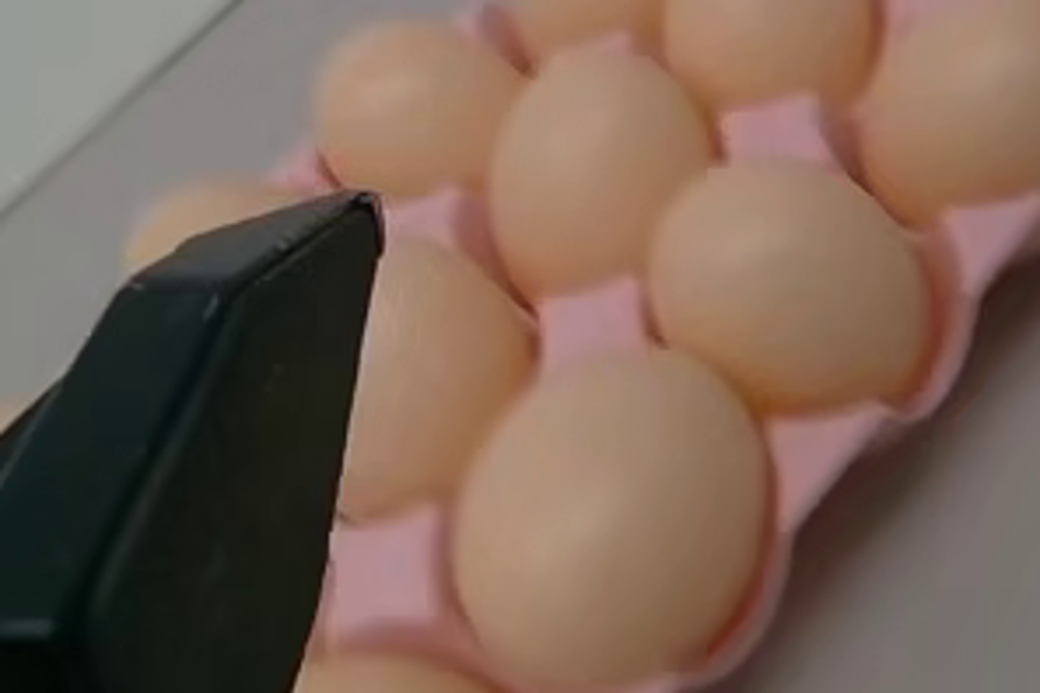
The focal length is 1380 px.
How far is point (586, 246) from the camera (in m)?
0.217
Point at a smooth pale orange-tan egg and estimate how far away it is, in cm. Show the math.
Pixel: (611, 519)
Endpoints: (612, 355), (612, 687)
Apparent size = 687 - 355 = 332 px
Real size ≈ 4.4 cm
Distance = focal length × real size / apparent size = 1380 × 4.4 / 332 = 18.3 cm
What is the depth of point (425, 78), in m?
0.249
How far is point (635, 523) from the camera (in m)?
0.173
